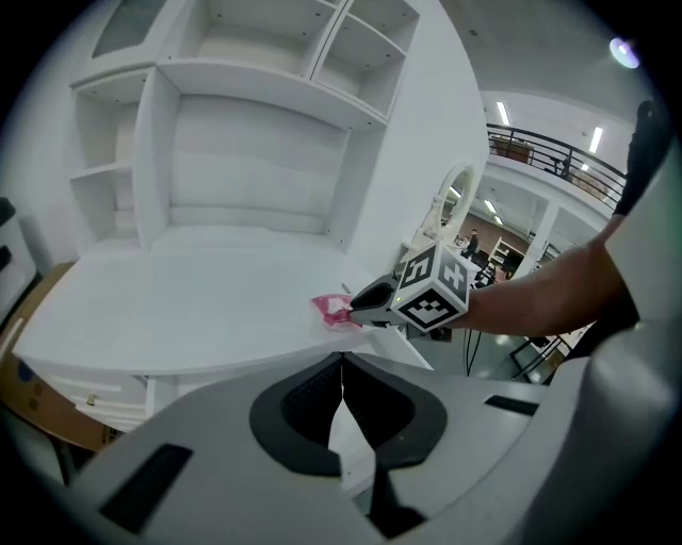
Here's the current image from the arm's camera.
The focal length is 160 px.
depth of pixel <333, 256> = 24.2 inches.
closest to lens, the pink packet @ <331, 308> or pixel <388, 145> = The pink packet @ <331, 308>.
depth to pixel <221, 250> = 16.6 inches.
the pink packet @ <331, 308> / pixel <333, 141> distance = 27.8 inches.
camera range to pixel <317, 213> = 29.6 inches.
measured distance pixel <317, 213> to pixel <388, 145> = 21.2 inches.
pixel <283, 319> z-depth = 11.6 inches.
